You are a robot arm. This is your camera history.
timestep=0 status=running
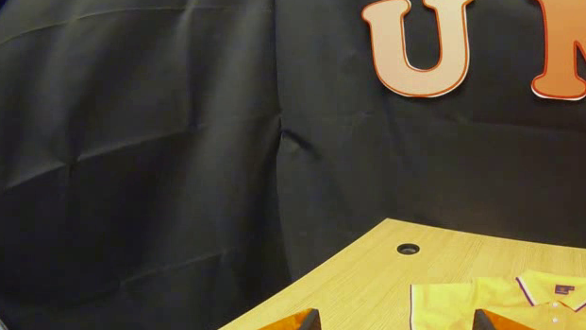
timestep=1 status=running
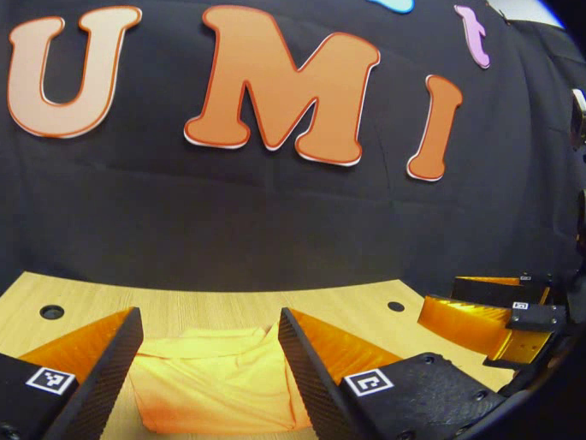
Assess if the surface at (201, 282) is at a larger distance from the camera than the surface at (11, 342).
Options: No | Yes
Yes
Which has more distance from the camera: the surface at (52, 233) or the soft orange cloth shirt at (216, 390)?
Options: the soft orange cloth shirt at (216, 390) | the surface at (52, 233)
the surface at (52, 233)
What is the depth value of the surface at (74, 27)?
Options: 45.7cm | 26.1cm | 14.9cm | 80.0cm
26.1cm
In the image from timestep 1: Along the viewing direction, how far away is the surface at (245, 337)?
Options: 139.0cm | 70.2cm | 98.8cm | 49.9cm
49.9cm
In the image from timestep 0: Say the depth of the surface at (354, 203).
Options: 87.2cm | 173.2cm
87.2cm
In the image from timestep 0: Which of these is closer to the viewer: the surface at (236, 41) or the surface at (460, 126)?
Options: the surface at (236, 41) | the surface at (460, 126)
the surface at (460, 126)
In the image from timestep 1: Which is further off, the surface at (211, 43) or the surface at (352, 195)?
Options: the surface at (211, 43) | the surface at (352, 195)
the surface at (352, 195)
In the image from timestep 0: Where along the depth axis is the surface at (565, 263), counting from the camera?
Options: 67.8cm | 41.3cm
41.3cm
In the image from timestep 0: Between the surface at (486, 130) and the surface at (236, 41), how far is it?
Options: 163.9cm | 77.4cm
77.4cm
